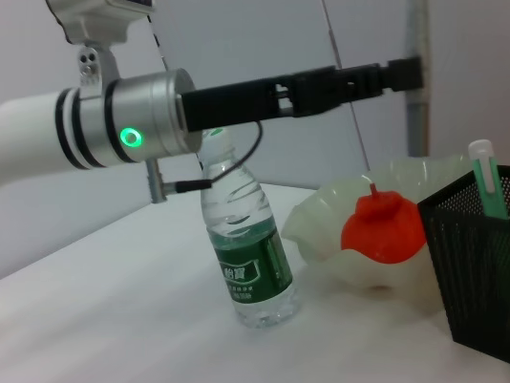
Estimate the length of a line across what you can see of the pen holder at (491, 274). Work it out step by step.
Actual span ≈ 13.0 cm
Opposite edges: (473, 161), (473, 349)
Span in pixels = 349 - 161 = 188 px
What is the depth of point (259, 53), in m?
0.79
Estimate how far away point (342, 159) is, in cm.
74.7
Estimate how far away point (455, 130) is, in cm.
59.1
